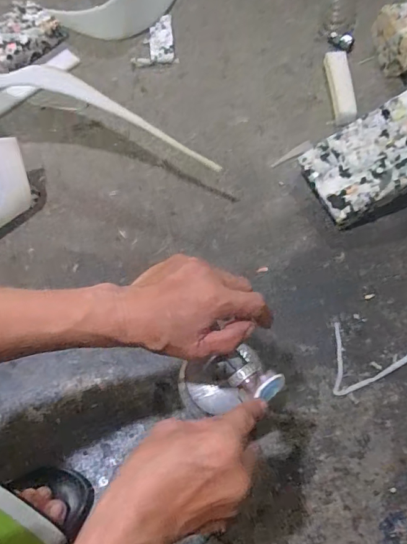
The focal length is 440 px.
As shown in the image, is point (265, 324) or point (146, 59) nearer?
point (265, 324)

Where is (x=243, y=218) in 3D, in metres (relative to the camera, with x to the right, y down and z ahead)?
(0.062, -0.081, 0.691)

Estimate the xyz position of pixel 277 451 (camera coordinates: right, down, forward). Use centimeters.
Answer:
(9.3, 22.4, 52.9)

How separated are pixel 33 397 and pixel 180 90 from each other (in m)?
0.580

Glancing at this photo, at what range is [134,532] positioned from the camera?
0.252m

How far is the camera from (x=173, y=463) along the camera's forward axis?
275mm

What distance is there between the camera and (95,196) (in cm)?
68.0

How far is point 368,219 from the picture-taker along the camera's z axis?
26.84 inches

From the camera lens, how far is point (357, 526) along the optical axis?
0.492m

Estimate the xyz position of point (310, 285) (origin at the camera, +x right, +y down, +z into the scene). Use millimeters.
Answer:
(154, 21, 639)

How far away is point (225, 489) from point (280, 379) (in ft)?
0.413

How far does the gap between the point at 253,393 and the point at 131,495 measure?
14.2 centimetres

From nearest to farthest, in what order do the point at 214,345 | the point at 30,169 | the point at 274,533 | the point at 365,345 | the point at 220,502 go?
the point at 220,502
the point at 214,345
the point at 274,533
the point at 365,345
the point at 30,169

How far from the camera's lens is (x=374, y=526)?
1.616ft

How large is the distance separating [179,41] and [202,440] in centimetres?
78.6

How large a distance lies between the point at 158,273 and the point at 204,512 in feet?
0.626

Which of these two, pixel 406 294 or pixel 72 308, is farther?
pixel 406 294

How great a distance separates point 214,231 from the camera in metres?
0.675

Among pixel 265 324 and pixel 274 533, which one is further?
pixel 274 533

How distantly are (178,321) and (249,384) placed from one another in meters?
0.086

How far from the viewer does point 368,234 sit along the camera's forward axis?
2.211ft

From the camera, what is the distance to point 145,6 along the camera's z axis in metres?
1.017

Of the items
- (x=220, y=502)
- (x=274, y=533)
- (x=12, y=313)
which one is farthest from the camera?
(x=274, y=533)
